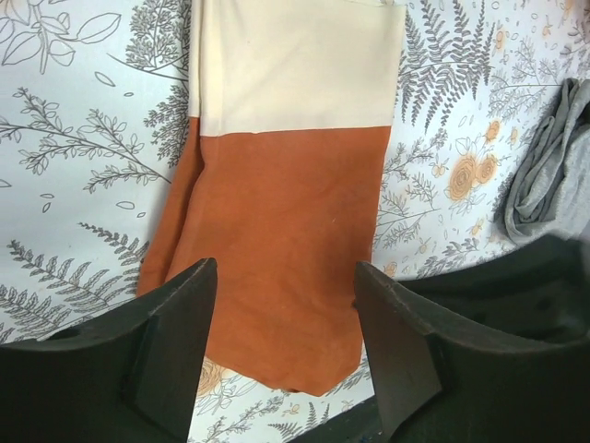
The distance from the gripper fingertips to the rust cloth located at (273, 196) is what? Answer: 8.1cm.
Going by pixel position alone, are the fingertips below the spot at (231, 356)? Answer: No.
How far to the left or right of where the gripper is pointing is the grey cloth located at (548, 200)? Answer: Right: 28.0cm.
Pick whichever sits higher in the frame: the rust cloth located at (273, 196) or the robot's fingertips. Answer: The rust cloth located at (273, 196).
